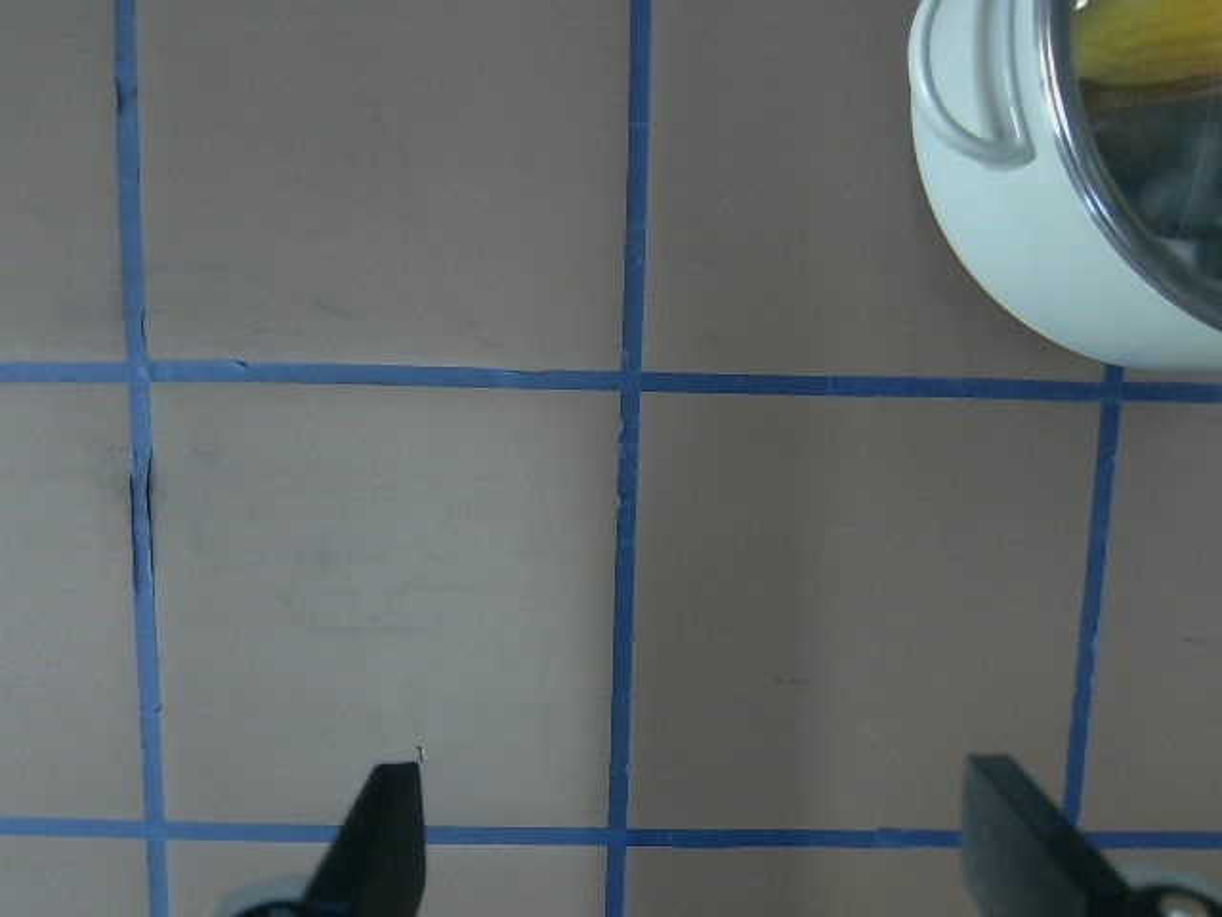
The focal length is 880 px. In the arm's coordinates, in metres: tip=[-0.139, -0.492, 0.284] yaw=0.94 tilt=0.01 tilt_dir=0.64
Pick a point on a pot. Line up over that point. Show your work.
Pot: at (1066, 115)
Spot straight below the gripper: (634, 514)
Error right in the image: about 0.140 m
Error up in the image: about 0.156 m
Image right, in the arm's axes = (cos(yaw), sin(yaw)) = (cos(0.94), sin(0.94)) = (0.590, 0.808)
Image up, in the arm's axes = (-sin(yaw), cos(yaw)) = (-0.808, 0.590)
Move = error right * image right + error up * image up = 0.140 * (0.590, 0.808) + 0.156 * (-0.808, 0.590) = (-0.043, 0.205) m
New position = tip + move = (-0.139, -0.492) + (-0.043, 0.205) = (-0.182, -0.287) m
Length of the move = sqrt((-0.043)^2 + 0.205^2) = 0.209 m
Already lined up (within 0.02 m)? 0.209 >= 0.02, so no
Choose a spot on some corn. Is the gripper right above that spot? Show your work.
Corn: at (1131, 42)
Spot straight below the gripper: (634, 514)
Error right in the image: about 0.194 m
Error up in the image: about 0.200 m
Image right, in the arm's axes = (cos(yaw), sin(yaw)) = (cos(0.94), sin(0.94)) = (0.590, 0.808)
Image up, in the arm's axes = (-sin(yaw), cos(yaw)) = (-0.808, 0.590)
Move = error right * image right + error up * image up = 0.194 * (0.590, 0.808) + 0.200 * (-0.808, 0.590) = (-0.047, 0.275) m
New position = tip + move = (-0.139, -0.492) + (-0.047, 0.275) = (-0.186, -0.217) m
Length of the move = sqrt((-0.047)^2 + 0.275^2) = 0.279 m
Lined up (within 0.02 m)? 0.279 >= 0.02, so no
